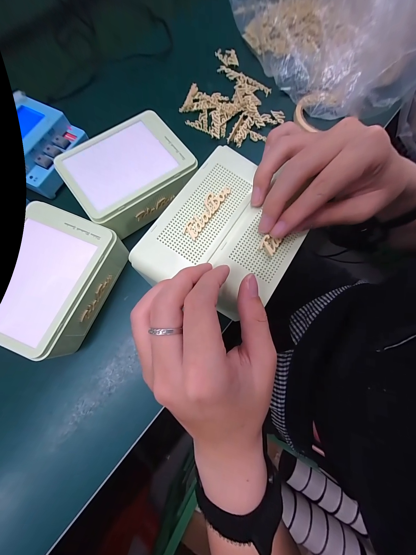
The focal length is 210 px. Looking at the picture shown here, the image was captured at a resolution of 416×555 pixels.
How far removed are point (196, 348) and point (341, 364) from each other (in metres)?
0.19

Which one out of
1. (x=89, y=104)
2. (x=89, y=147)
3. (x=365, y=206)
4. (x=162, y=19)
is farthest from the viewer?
(x=162, y=19)

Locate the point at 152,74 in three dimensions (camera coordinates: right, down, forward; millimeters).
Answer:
(-92, -335, 341)

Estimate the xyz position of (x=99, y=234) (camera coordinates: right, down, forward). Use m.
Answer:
(-0.113, -0.044, 0.214)

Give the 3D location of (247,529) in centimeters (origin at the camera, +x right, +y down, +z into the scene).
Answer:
(2.6, 16.8, 13.7)

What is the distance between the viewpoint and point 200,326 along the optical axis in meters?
0.10

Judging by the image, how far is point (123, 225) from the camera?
0.810ft

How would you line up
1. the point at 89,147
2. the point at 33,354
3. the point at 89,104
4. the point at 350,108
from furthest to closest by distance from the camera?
the point at 89,104 → the point at 350,108 → the point at 89,147 → the point at 33,354

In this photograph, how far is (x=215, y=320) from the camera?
0.347 feet

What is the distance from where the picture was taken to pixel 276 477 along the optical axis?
0.61 metres

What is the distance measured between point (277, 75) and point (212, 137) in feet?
0.47

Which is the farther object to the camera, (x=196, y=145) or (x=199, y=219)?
(x=196, y=145)

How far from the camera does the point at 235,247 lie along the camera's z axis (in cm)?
16.0

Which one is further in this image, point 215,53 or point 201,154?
point 215,53

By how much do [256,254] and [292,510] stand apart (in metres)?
0.76

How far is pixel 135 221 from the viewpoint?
0.26 metres

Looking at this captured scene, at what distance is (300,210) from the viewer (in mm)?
142

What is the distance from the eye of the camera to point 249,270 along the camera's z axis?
157 millimetres

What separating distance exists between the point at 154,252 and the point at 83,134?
24.7cm

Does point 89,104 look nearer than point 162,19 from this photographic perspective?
Yes

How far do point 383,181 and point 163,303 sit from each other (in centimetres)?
16.9

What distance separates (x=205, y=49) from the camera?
370 mm

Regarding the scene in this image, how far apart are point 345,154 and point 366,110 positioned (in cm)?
27.2
